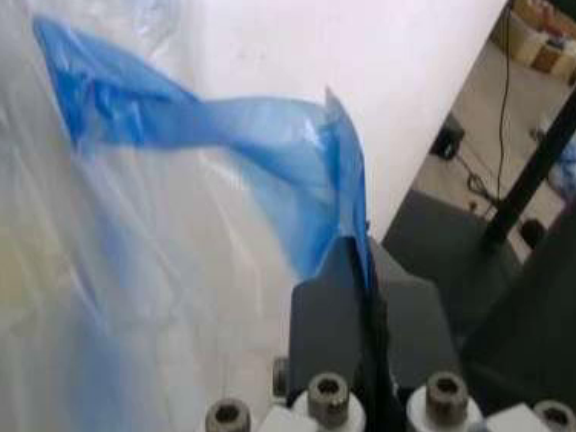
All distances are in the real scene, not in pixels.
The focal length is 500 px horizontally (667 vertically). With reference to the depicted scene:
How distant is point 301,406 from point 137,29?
23.3 cm

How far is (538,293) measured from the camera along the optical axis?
0.61m

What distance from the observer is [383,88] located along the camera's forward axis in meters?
0.47

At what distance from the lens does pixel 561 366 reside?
22.38 inches

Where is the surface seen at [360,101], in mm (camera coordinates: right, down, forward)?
(69, -79, 468)

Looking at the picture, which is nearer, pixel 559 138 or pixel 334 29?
pixel 334 29

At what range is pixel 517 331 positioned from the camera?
2.031ft

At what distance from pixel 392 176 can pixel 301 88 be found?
0.641 ft

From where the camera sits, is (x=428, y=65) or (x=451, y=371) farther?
(x=428, y=65)

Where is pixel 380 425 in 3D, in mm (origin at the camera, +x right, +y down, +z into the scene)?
(18, 30, 92)

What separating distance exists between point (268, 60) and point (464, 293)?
924 mm

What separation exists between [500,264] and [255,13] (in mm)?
1151

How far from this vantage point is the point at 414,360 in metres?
0.09

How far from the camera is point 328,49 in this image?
41.1cm

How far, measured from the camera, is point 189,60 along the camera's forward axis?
1.018 feet

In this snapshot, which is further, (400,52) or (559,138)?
(559,138)

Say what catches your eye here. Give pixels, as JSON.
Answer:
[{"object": "garbage bag", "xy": [209, 127]}]

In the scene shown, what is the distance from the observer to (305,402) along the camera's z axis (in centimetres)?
8.9
